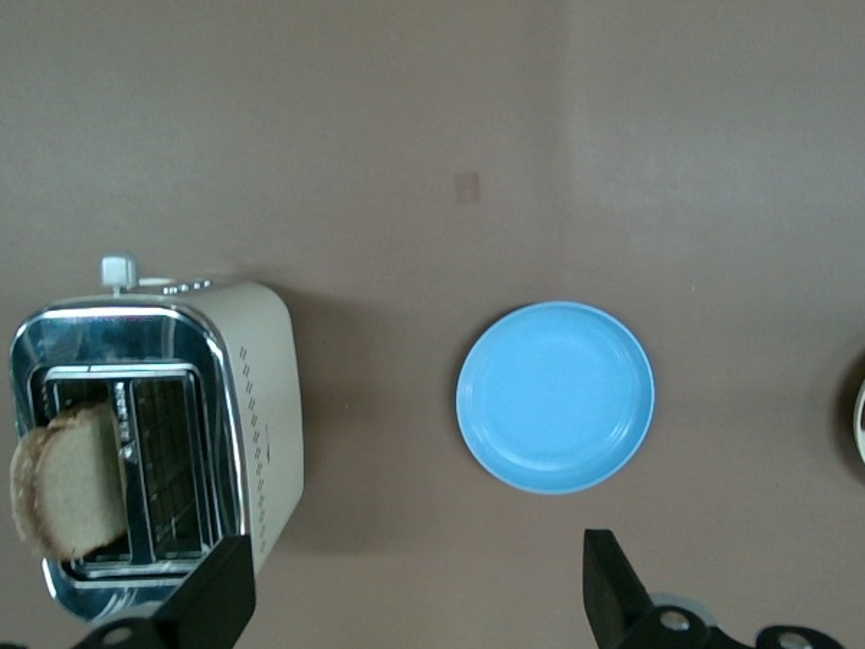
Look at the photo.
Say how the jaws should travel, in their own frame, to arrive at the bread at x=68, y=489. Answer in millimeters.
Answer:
Shift 249 mm left, 59 mm down and 198 mm forward.
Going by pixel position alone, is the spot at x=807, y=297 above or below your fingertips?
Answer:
The spot at x=807, y=297 appears above the fingertips in the image.
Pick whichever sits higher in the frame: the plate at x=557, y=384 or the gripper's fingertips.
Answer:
In the frame, the plate at x=557, y=384 appears higher than the gripper's fingertips.
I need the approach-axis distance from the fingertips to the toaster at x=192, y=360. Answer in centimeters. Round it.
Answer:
22 cm along the approach axis.
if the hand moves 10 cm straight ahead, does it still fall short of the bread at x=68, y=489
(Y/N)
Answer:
Y.
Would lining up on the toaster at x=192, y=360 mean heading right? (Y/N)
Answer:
N.
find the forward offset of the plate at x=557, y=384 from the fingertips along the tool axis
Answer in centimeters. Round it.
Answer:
41 cm along the approach axis.
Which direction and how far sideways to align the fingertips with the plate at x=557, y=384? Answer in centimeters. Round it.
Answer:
From here, 11 cm right.
